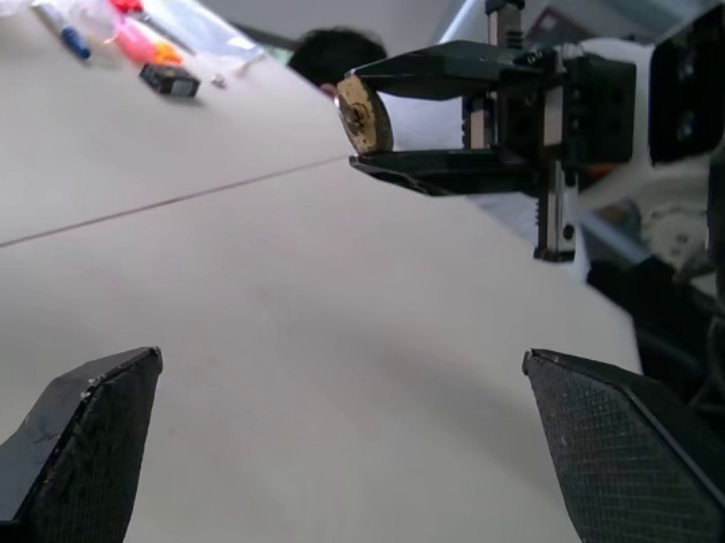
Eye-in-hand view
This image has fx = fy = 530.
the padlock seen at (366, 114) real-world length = 2.8 centimeters
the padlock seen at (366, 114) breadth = 1.5 centimeters
